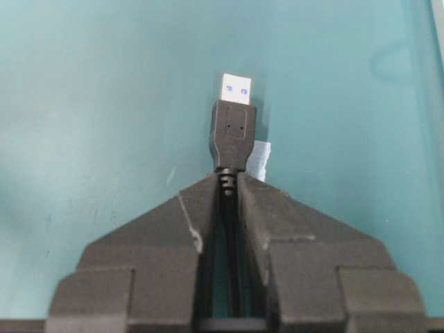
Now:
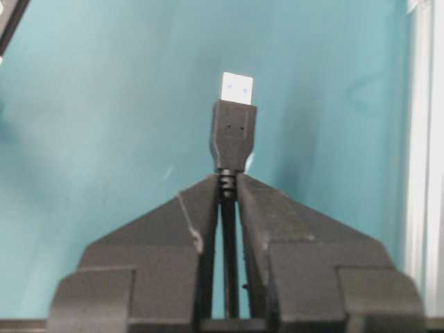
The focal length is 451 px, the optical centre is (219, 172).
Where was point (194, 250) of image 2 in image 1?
on the gripper
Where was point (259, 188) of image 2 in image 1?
on the gripper
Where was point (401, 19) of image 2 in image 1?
out of view
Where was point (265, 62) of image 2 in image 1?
out of view
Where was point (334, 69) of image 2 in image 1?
out of view
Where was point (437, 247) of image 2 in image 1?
out of view
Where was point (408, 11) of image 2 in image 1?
out of view
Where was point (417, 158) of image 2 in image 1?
out of view
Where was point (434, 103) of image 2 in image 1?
out of view
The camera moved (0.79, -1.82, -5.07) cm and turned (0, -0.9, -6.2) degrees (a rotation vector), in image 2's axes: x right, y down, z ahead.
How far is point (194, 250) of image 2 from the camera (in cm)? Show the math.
In image 1: it moves with the camera, so can't triangulate
Estimated depth ≈ 10.0 cm
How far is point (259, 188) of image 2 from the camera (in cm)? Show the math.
In image 1: it moves with the camera, so can't triangulate
Estimated depth ≈ 13.5 cm
